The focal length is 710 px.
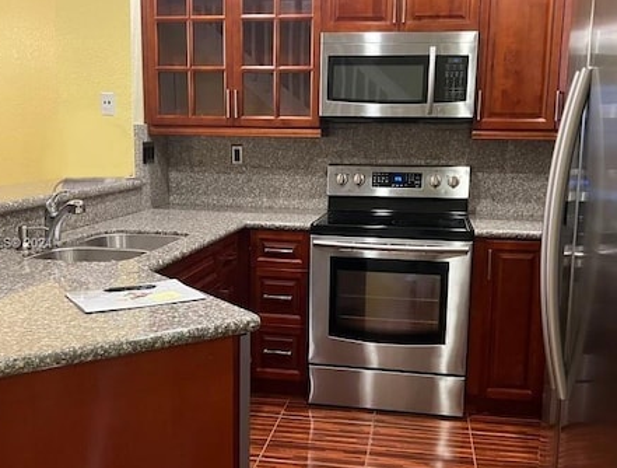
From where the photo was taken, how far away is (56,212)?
8.40 feet

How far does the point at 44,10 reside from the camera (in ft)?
11.9

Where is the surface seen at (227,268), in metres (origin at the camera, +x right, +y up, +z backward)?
(-0.38, -0.16, -3.27)

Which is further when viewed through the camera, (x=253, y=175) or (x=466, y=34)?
(x=253, y=175)

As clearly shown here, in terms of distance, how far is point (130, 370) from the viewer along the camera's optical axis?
146cm

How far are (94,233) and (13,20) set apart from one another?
4.71 feet

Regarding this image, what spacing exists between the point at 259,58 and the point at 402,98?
77cm

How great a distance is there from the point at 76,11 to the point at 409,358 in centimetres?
238

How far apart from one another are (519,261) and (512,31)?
107cm

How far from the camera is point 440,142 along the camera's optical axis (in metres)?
3.79

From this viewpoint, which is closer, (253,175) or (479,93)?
(479,93)

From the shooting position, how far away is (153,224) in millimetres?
3312

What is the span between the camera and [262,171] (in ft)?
13.2

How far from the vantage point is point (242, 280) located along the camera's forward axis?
3.49m

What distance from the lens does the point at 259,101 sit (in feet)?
11.9

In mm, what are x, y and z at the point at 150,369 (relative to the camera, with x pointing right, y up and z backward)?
(-331, -283, -1480)

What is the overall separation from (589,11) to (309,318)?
2.24 meters

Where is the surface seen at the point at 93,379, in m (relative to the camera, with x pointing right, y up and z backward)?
(-0.43, -0.29, -1.42)

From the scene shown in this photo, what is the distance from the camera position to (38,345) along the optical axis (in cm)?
137

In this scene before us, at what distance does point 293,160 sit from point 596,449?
2958 millimetres

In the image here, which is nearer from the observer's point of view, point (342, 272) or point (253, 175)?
point (342, 272)
